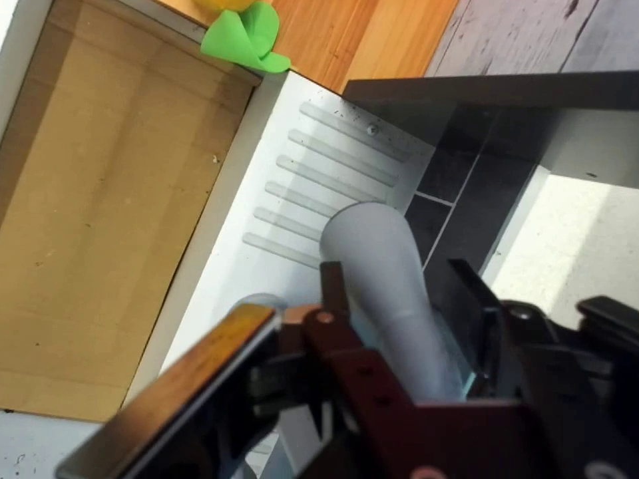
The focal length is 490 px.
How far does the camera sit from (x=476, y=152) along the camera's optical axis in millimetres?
299

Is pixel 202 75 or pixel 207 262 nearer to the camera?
pixel 207 262

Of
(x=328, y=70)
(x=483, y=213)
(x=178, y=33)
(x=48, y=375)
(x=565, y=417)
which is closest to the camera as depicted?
(x=565, y=417)

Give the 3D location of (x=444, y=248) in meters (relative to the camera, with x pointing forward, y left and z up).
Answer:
(0.300, -0.077, -0.006)

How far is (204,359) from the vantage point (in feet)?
0.346

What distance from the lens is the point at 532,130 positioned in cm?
19.5

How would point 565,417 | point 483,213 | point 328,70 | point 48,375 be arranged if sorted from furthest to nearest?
point 48,375, point 328,70, point 483,213, point 565,417

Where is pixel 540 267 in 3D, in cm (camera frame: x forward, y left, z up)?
(120.1, -54.1, -6.8)

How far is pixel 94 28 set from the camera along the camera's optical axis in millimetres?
346

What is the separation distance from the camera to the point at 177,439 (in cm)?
8.6

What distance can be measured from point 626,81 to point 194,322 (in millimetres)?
281

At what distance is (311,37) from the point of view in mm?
304

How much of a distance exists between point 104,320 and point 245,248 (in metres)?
0.169

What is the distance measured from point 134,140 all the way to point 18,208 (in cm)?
9.8

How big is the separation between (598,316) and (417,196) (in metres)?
0.233

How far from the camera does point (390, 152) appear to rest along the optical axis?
0.342 metres

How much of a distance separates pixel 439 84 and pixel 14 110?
0.971 ft

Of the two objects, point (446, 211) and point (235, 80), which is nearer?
point (446, 211)

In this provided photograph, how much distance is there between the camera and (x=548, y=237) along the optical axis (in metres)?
1.197

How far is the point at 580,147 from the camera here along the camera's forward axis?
0.624 feet

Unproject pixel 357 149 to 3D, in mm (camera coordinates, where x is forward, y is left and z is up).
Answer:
(335, -26, 62)

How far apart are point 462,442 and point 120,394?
42.4 cm

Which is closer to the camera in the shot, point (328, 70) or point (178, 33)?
point (328, 70)
